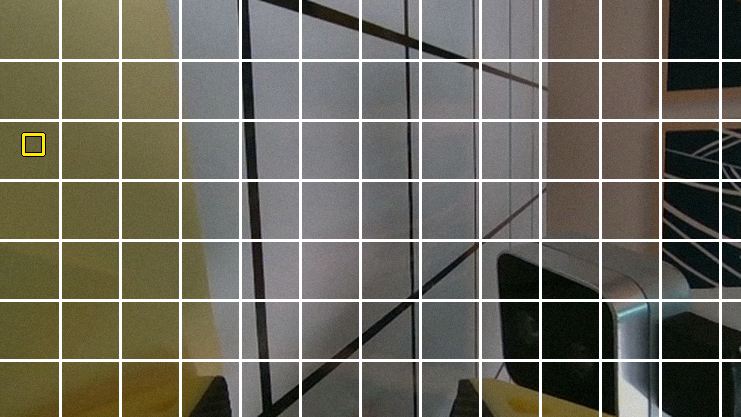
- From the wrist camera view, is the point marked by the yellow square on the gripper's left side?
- Yes
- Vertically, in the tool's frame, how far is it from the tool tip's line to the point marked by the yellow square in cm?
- Up by 4.6 centimetres
